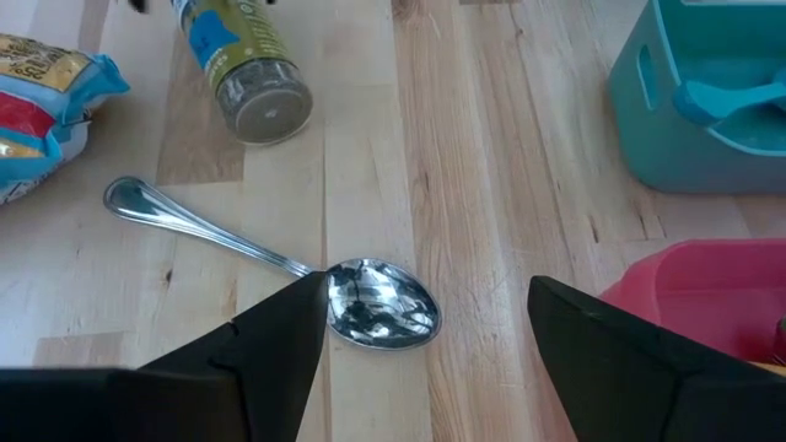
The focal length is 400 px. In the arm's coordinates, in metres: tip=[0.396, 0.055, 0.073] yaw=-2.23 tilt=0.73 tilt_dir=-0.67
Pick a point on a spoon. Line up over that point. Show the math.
Spoon: at (383, 312)
Going straight down, the gripper lands at: (416, 321)
Offset right in the image ~ -0.014 m
Offset up in the image ~ 0.005 m
Image right, in the arm's axes = (cos(yaw), sin(yaw)) = (cos(-2.23), sin(-2.23)) = (-0.612, -0.790)
Image up, in the arm's axes = (-sin(yaw), cos(yaw)) = (0.790, -0.612)
Move = offset right * image right + offset up * image up = -0.014 * (-0.612, -0.790) + 0.005 * (0.790, -0.612) = (0.013, 0.008) m
New position = tip + move = (0.396, 0.055) + (0.013, 0.008) = (0.409, 0.063) m
Distance to move = sqrt(0.013**2 + 0.008**2) = 0.015 m
Lined up already (within 0.02 m)? 0.015 < 0.02, so yes
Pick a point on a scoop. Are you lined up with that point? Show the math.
Scoop: at (708, 103)
Going straight down, the gripper lands at: (416, 321)
Offset right in the image ~ 0.109 m
Offset up in the image ~ 0.075 m
Image right, in the arm's axes = (cos(yaw), sin(yaw)) = (cos(-2.23), sin(-2.23)) = (-0.612, -0.790)
Image up, in the arm's axes = (-sin(yaw), cos(yaw)) = (0.790, -0.612)
Move = offset right * image right + offset up * image up = 0.109 * (-0.612, -0.790) + 0.075 * (0.790, -0.612) = (-0.007, -0.132) m
New position = tip + move = (0.396, 0.055) + (-0.007, -0.132) = (0.389, -0.077) m
Distance to move = sqrt((-0.007)**2 + (-0.132)**2) = 0.132 m
Lined up (within 0.02 m)? 0.132 >= 0.02, so no
